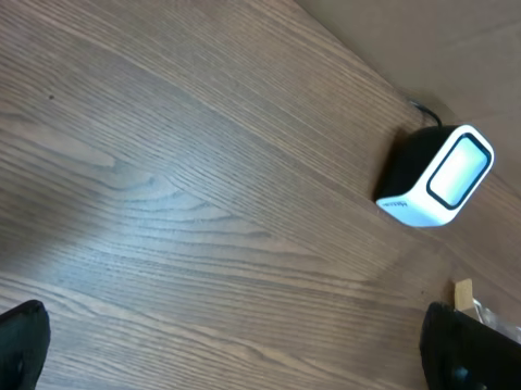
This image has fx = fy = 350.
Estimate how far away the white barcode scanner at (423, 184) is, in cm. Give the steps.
True size ≈ 14.0 cm
Endpoints: (399, 219), (467, 125)
Size in pixels = √((467 − 399)² + (219 − 125)²) = 116 px
Depth = focal length × true size / size in pixels = 350 × 14.0 / 116 = 42.2 cm
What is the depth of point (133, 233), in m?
0.331
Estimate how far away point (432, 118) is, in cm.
52.0
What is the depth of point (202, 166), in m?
0.361
